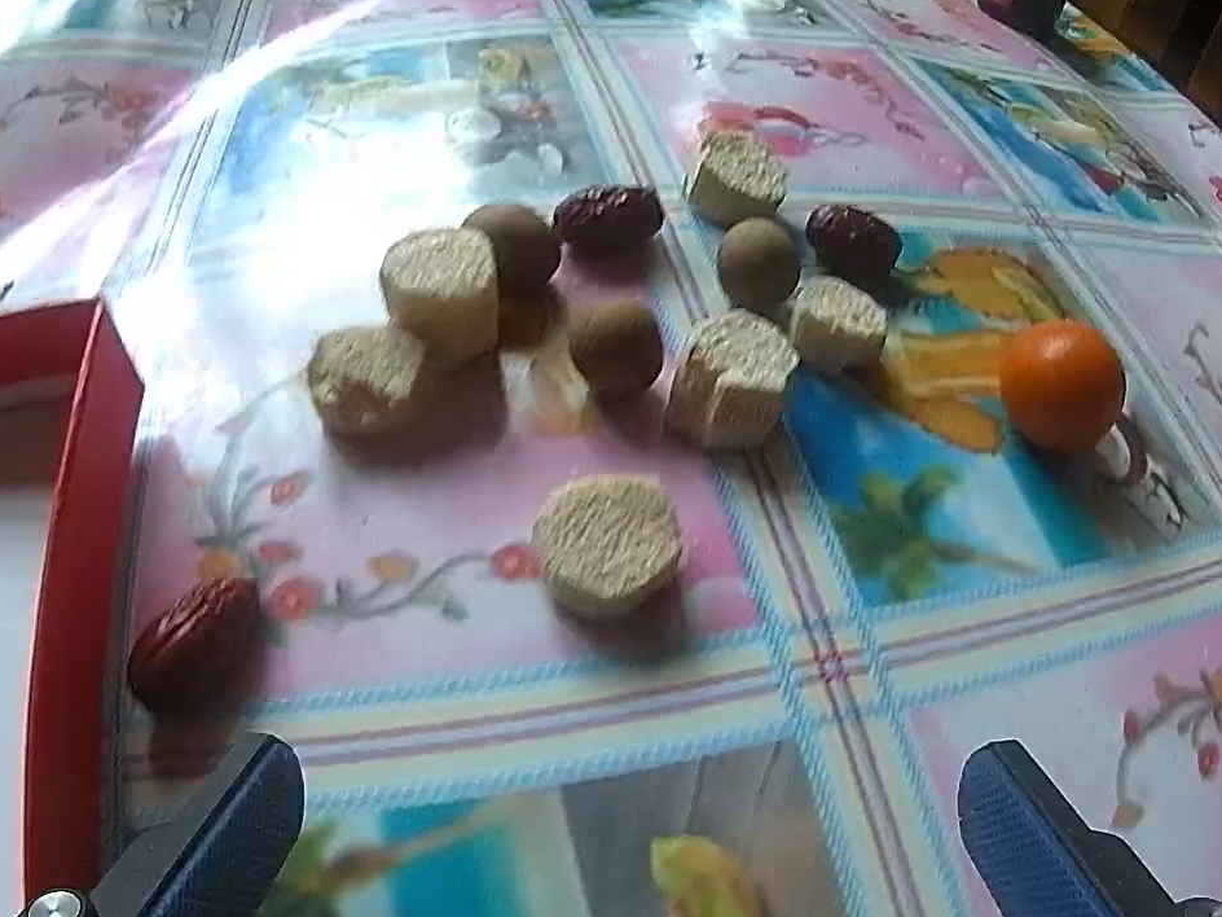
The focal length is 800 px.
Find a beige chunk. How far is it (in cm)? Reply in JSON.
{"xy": [607, 536], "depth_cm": 14.5}
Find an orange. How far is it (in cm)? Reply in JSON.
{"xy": [1060, 373], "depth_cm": 17.0}
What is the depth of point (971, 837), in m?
0.105
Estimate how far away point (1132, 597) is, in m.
0.169
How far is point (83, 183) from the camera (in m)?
0.215
